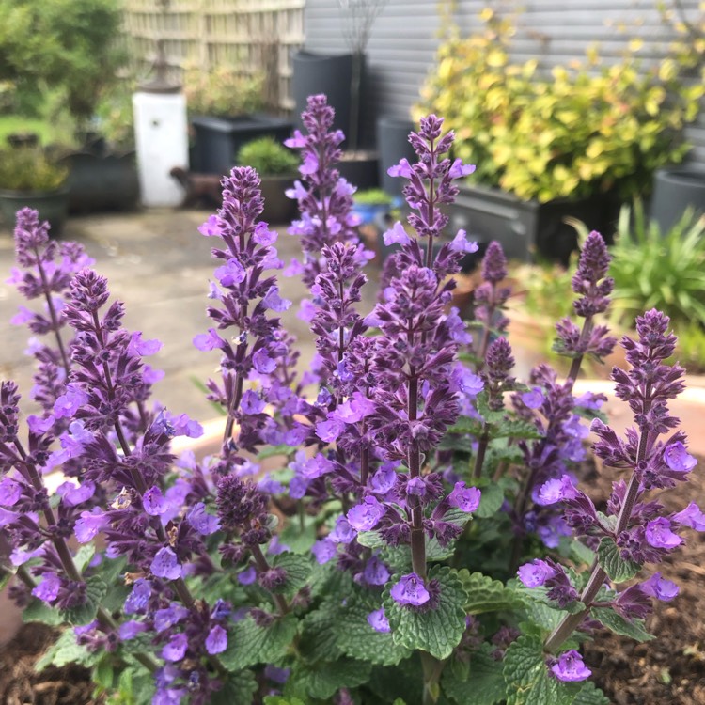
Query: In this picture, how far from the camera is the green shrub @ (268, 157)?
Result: The green shrub @ (268, 157) sits 4.609 m from the camera.
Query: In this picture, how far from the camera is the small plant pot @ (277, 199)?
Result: The small plant pot @ (277, 199) sits 4.521 m from the camera.
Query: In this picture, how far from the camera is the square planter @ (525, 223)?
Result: The square planter @ (525, 223) sits 3.620 m from the camera.
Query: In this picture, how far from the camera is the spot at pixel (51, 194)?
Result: The spot at pixel (51, 194) sits 4.190 m from the camera.
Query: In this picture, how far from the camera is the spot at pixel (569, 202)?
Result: The spot at pixel (569, 202) sits 3.624 m from the camera.
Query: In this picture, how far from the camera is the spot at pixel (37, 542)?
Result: The spot at pixel (37, 542) sits 2.136 m from the camera.
